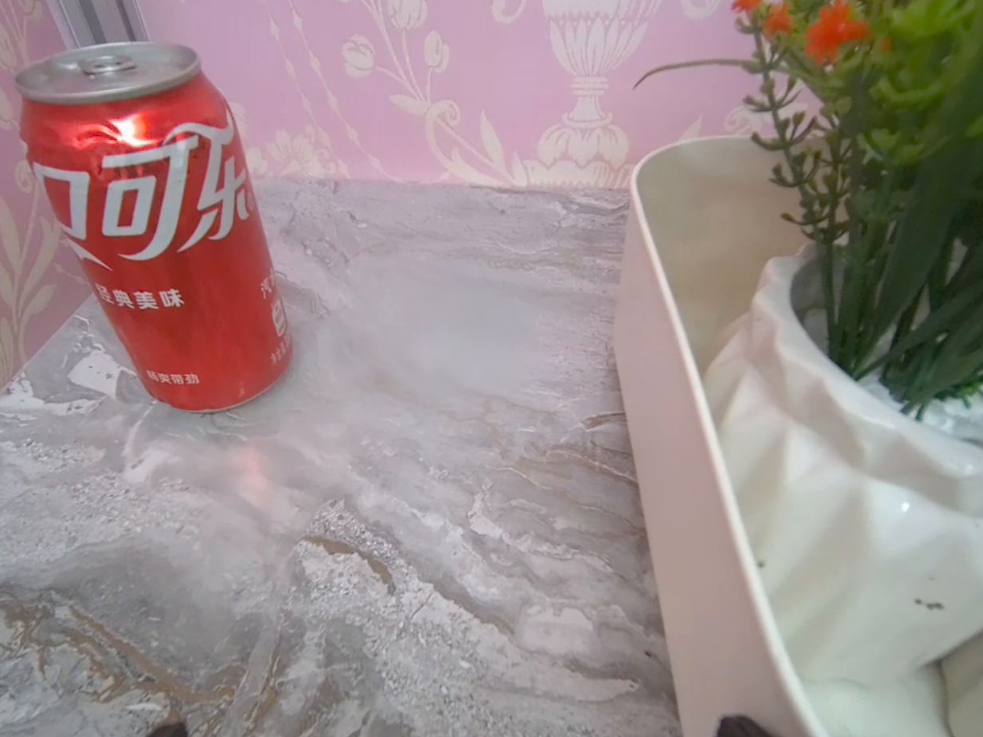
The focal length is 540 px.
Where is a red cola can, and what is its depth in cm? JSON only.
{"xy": [137, 161], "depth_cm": 15.8}
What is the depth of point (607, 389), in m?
0.240
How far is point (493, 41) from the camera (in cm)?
35.4
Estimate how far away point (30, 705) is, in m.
0.157
